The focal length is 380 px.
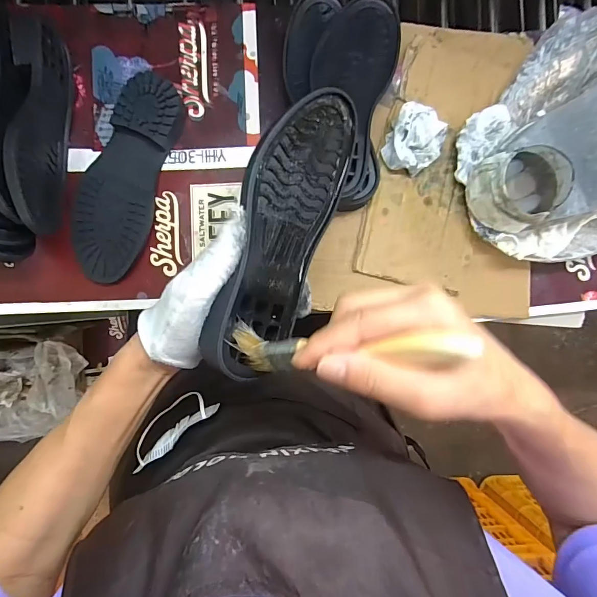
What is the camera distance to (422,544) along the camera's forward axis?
198mm

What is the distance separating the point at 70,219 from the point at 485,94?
1.523 feet

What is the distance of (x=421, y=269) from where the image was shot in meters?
0.400

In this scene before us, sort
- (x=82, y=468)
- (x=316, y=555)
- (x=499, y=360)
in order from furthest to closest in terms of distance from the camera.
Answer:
(x=82, y=468) → (x=499, y=360) → (x=316, y=555)

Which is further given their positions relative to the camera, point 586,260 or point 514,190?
point 586,260

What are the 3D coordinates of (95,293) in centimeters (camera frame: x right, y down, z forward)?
(-21.0, -0.5, 39.0)

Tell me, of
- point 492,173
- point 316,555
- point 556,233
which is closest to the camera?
point 316,555

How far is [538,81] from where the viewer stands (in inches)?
16.19

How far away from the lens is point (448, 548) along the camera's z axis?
201 mm

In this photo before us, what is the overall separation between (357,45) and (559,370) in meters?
1.320

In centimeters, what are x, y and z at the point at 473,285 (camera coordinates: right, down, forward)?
(19.0, -1.4, 41.0)

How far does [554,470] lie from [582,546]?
0.056 m

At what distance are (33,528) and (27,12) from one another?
43.1cm

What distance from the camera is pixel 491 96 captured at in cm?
41.5

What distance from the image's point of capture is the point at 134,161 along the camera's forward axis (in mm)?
387

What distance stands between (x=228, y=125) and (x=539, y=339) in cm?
129.1

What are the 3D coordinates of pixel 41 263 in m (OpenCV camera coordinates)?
(-0.268, -0.036, 0.392)

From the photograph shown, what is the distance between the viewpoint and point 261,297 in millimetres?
258

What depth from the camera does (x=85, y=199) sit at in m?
0.385

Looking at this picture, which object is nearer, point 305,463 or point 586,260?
point 305,463

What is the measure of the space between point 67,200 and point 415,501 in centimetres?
41.3

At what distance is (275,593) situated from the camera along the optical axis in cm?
14.9

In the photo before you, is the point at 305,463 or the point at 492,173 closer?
the point at 305,463
